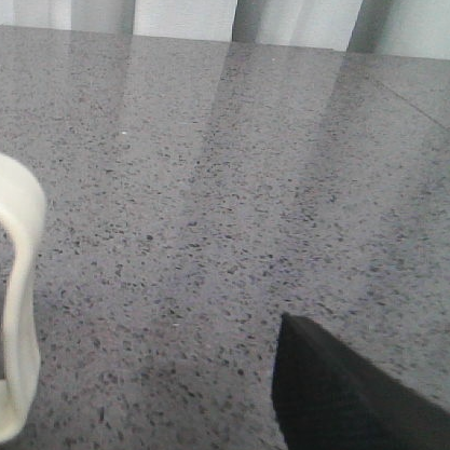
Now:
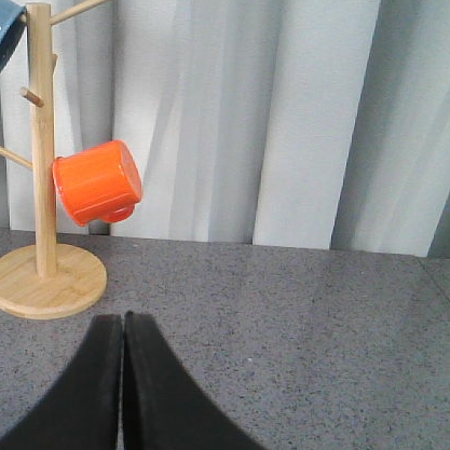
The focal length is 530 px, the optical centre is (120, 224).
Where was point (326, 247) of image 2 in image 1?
[226, 40]
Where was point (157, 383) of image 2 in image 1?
on the gripper
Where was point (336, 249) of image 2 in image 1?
[238, 42]
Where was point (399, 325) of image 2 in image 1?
[326, 102]
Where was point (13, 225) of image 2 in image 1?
out of view
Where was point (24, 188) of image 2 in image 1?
out of view
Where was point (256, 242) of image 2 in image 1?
[136, 33]
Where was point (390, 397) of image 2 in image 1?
[326, 166]
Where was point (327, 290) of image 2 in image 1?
[231, 73]
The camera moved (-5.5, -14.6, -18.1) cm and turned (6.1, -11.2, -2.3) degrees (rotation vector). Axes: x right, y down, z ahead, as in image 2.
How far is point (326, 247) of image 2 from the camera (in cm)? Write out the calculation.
In image 1: (226, 40)
Lens distortion: small
Without the rotation = (226, 40) rotated by (-6.1, 11.2, 2.3) degrees = (341, 99)
Disparity in y = 99 − 247 = -148 px
Pixels from centre = 99 − 224 = -125 px
Depth = (focal length × move down − pixels from centre × move ahead) / disparity = (530 × (-14.6) − (-125) × (-18.1)) / (-148) = (-7738 − 2262.5) / (-148) = -10000.5 / (-148) = 67.6 cm
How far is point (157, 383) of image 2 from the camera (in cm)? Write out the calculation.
In image 1: it moves with the camera, so can't triangulate
Estimated depth ≈ 8.2 cm
